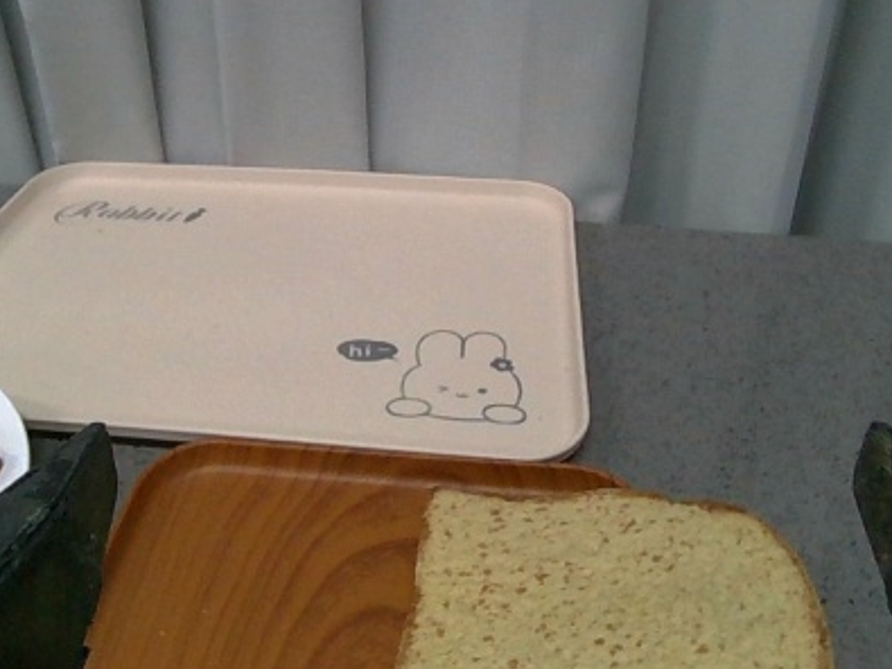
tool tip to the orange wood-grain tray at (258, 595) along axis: 0.162 m.
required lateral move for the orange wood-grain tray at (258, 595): Left.
